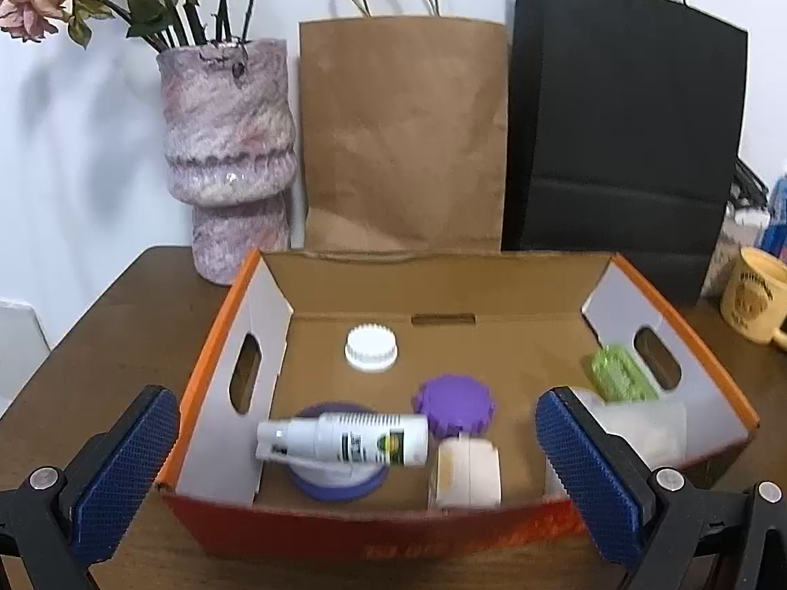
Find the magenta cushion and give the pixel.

I don't see a magenta cushion.

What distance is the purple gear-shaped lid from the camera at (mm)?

260 mm.

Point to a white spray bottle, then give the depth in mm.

[342, 441], 209 mm

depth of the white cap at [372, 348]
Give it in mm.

314 mm.

